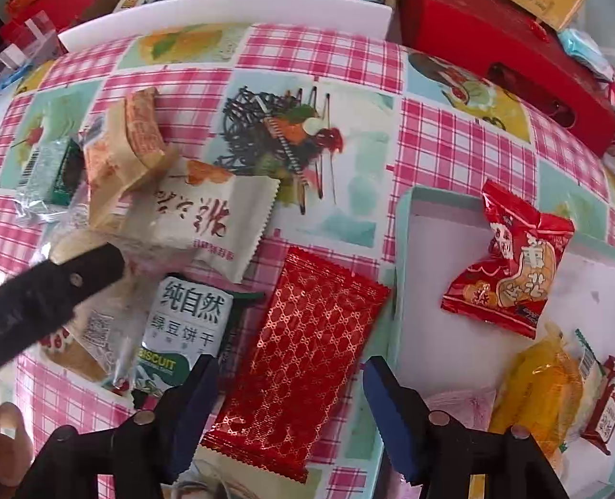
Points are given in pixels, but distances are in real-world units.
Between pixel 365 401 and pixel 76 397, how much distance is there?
0.19 metres

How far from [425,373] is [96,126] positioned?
10.09 inches

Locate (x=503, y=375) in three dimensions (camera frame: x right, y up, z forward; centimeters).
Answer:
(12.8, -7.6, 14.6)

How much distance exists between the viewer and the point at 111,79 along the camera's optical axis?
0.19 m

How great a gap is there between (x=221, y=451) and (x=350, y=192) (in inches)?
6.52

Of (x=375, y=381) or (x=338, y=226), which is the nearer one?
(x=375, y=381)

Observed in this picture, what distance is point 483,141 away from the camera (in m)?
0.18

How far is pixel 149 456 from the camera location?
0.173ft

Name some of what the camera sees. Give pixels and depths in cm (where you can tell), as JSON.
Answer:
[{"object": "red patterned packet", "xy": [307, 352], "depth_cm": 14.2}, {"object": "yellow packet", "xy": [542, 390]}, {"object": "red peanut packet", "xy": [509, 266], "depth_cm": 12.5}, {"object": "teal tray", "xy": [403, 232], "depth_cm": 14.7}, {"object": "red box", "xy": [498, 41]}, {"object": "green biscuit packet", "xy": [183, 328], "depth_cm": 12.8}]

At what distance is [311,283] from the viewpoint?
15.6 cm

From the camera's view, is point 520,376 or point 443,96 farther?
point 443,96

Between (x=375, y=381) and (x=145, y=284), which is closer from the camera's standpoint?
(x=375, y=381)

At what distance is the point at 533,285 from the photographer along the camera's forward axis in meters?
0.12

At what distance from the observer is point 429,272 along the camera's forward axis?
0.16 m

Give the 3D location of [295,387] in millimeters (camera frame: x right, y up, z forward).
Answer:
(-5, -69, 136)

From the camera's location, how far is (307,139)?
182 mm

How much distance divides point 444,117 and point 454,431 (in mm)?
199

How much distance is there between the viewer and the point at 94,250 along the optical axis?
0.352ft
